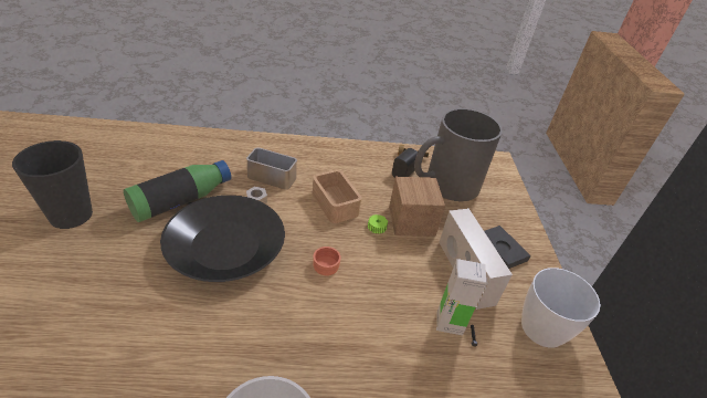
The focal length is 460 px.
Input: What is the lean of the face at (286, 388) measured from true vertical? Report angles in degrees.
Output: about 23°
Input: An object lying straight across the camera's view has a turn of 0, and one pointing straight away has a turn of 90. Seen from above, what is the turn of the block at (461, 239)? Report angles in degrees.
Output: about 74°
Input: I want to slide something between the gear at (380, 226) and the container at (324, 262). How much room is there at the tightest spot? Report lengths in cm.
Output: about 7 cm
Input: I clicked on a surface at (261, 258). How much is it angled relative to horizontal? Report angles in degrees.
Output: about 31°
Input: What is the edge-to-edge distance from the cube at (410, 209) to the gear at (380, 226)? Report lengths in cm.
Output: about 1 cm
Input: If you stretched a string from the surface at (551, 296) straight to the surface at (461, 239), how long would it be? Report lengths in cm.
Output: about 12 cm
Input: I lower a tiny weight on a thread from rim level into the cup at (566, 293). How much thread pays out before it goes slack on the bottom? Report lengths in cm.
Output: about 6 cm
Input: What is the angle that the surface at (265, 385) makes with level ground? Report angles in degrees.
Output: about 68°
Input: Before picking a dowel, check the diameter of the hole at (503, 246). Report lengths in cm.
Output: about 2 cm
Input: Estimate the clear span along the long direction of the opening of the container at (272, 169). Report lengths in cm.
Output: about 6 cm
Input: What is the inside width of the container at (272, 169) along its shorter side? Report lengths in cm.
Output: about 3 cm
